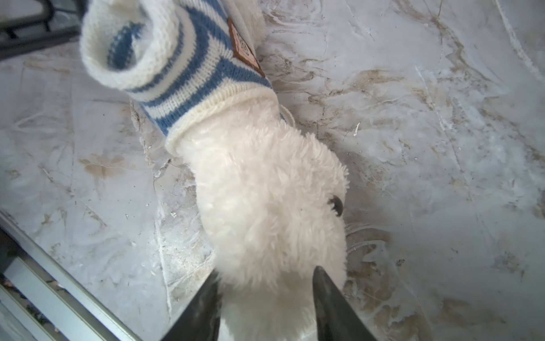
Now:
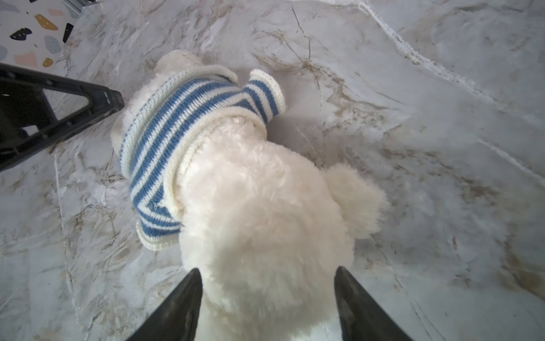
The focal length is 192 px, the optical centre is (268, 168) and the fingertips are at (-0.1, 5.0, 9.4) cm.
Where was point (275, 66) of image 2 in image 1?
[405, 8]
